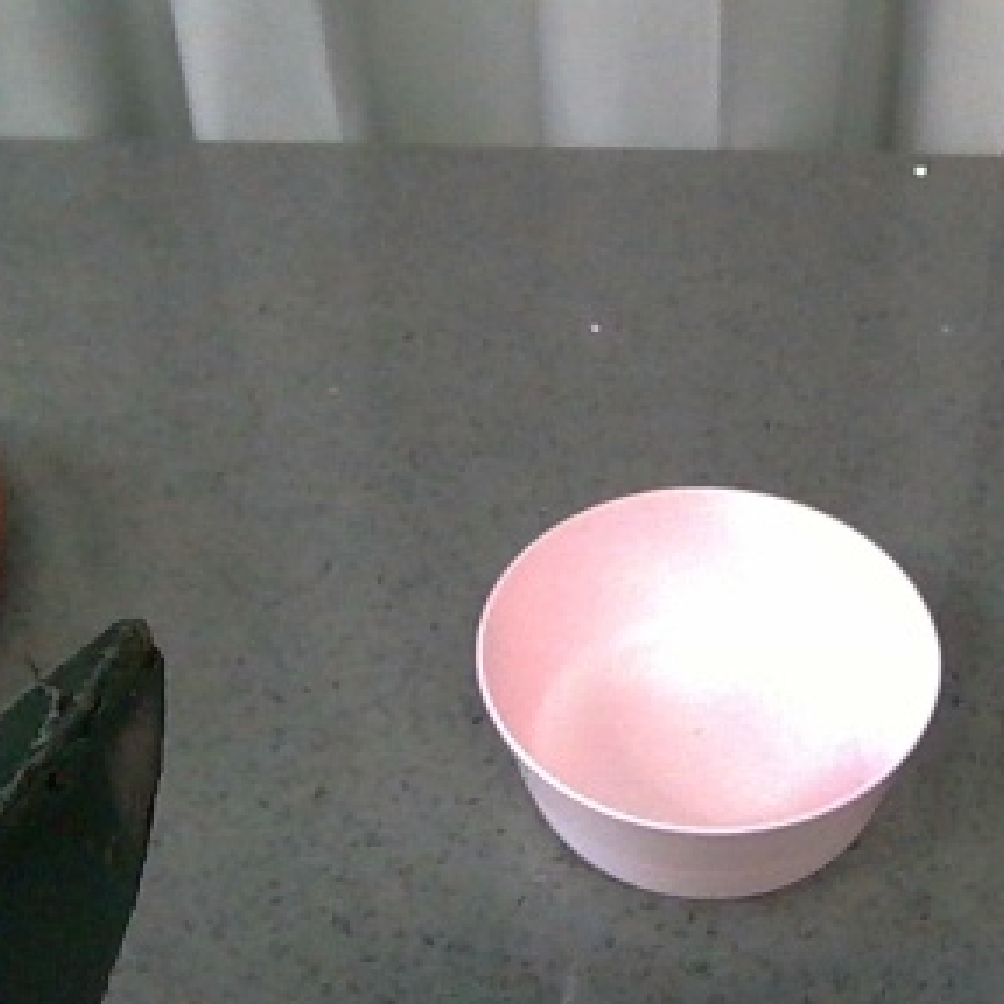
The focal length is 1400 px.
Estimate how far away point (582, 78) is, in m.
0.720
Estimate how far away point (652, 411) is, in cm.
53.6
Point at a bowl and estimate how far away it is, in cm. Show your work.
Pixel: (704, 662)
Opposite edges: (626, 498), (813, 873)
Span in pixels = sqrt((813 - 626)^2 + (873 - 498)^2) = 419 px
Physical span: about 12.2 cm
Depth = focal length * physical span / span in pixels = 1400 * 12.2 / 419 = 40.8 cm
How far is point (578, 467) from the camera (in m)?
0.507
